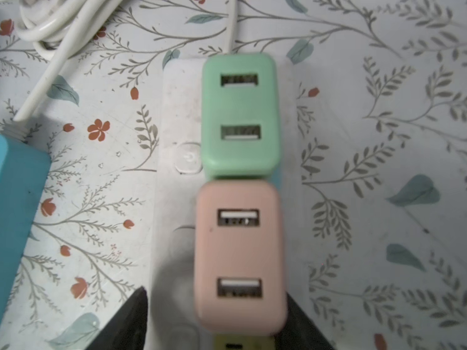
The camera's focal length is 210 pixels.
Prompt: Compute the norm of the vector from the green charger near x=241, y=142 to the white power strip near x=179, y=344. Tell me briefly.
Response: They're about 9 cm apart.

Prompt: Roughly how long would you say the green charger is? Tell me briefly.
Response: Somewhere around 4 cm.

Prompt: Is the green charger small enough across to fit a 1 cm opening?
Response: no

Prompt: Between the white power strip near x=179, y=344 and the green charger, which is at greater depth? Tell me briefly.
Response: It would be the white power strip.

